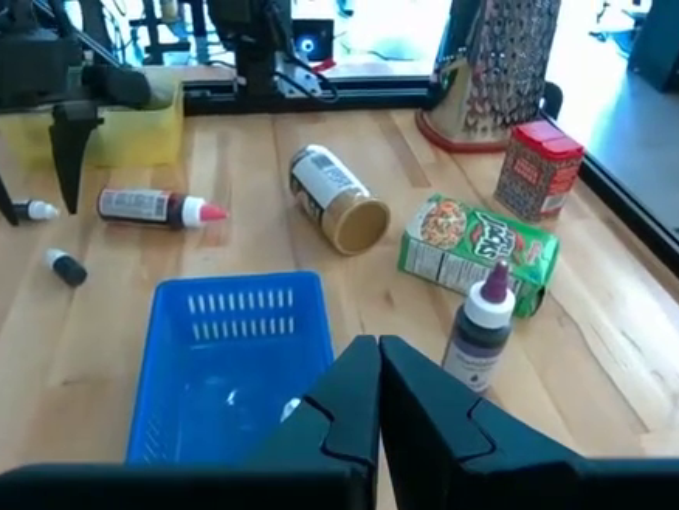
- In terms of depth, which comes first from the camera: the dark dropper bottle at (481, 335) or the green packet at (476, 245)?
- The dark dropper bottle
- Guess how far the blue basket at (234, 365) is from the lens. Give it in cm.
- 36.9 cm
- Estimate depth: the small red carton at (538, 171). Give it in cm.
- 49.0 cm
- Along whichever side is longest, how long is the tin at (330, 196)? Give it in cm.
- 11.9 cm
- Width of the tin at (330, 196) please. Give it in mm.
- 54 mm
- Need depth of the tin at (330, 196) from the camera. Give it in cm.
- 44.6 cm
